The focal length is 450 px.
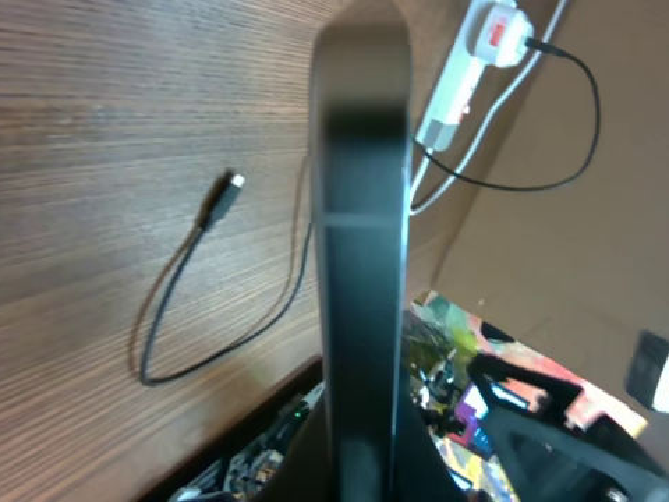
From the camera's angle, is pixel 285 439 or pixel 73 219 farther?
pixel 285 439

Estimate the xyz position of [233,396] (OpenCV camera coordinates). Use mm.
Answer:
(-100, 145, 457)

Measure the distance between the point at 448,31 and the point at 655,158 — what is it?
49.4cm

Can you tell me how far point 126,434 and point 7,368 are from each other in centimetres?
13.7

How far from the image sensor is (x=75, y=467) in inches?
12.40

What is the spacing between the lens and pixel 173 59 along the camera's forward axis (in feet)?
0.69

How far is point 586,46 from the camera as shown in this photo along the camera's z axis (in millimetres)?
695

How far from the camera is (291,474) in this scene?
6.0 centimetres

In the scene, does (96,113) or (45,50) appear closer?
(45,50)

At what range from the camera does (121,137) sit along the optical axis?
0.21 metres

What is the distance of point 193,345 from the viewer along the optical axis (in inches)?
13.71

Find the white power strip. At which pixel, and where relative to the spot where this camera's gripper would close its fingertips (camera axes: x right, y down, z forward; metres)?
(485, 28), offset (0.132, -0.236, 0.305)

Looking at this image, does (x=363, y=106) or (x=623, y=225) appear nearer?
(x=363, y=106)

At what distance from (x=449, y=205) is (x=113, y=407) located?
578 millimetres

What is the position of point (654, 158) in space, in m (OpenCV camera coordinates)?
(0.512, -0.149, 0.684)

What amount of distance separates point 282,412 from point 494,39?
45.4 cm

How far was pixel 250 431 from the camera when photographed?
0.51 metres

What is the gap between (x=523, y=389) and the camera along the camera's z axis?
30.8 centimetres
